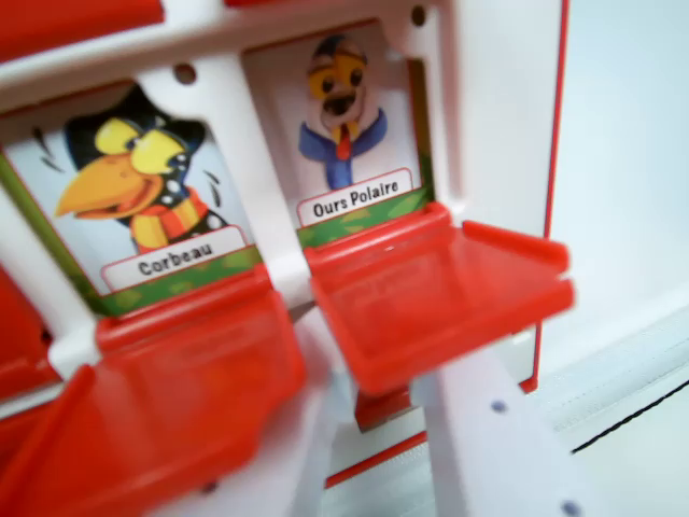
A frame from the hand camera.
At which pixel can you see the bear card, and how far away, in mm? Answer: (342, 119), 59 millimeters
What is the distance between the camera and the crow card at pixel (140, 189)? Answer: 54 millimeters
